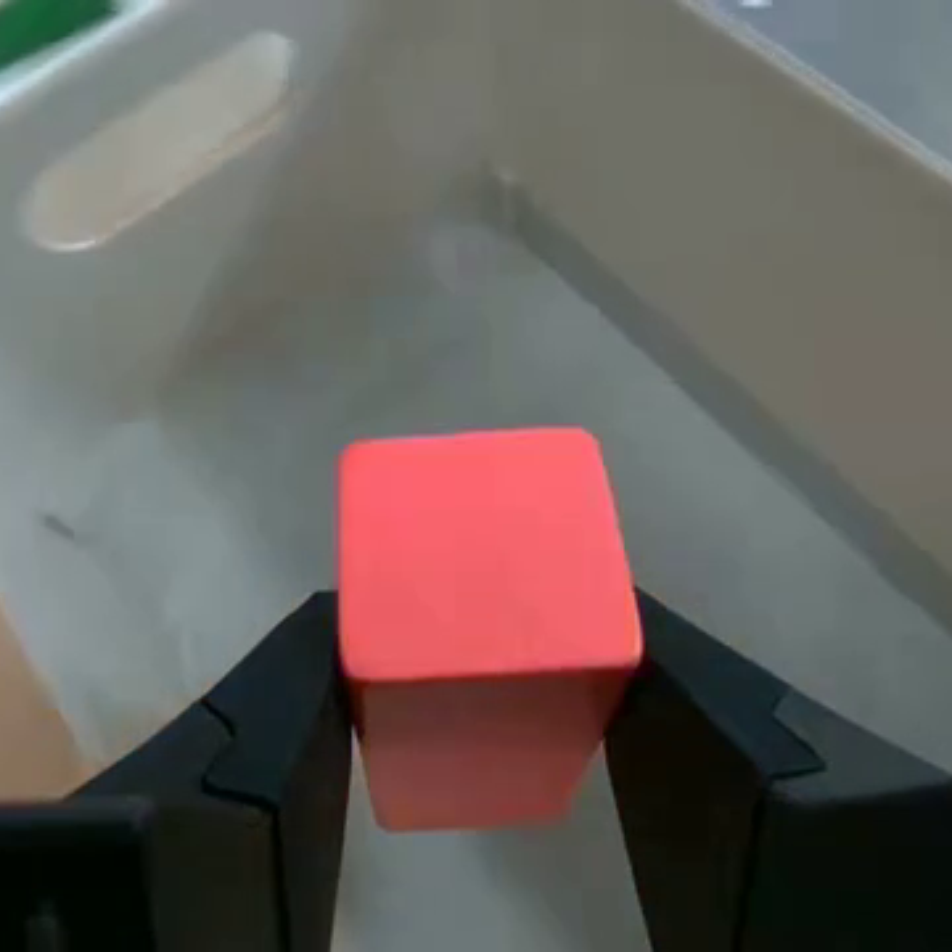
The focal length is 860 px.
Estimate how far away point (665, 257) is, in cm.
16.9
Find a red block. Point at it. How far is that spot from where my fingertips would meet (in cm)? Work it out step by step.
Where the fingertips would meet: pixel (465, 626), depth ≈ 10.9 cm
Red block: pixel (490, 622), depth ≈ 8.6 cm
Ahead = object depth − fingertip depth = 8.6 − 10.9 = -2.3 cm
Right of the fingertips ≈ 0.0 cm
Down from the fingertips ≈ -0.4 cm
Total distance = √(ahead² + right² + down²) = √((-2.3)² + 0.0² + (-0.4)²) = 2.3 cm
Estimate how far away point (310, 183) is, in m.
0.182
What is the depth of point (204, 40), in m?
0.145
